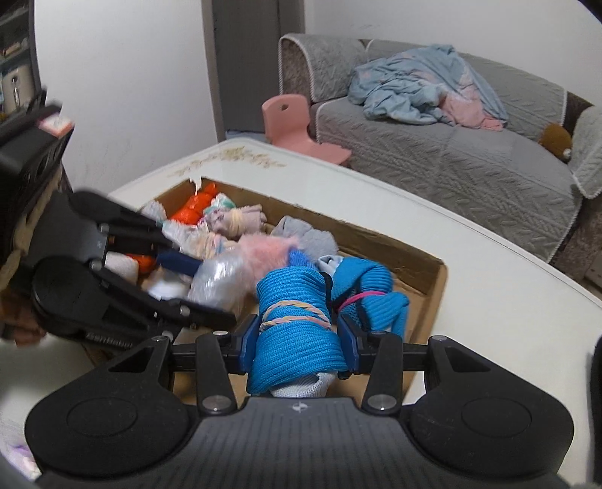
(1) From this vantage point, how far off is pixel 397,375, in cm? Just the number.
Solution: 6.9
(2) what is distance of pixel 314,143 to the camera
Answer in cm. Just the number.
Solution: 120.7
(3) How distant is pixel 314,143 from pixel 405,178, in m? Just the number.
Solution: 0.443
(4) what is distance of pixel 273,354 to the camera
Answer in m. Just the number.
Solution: 0.111
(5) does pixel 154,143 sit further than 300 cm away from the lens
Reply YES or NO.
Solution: NO.
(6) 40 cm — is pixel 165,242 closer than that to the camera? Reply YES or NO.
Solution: YES.
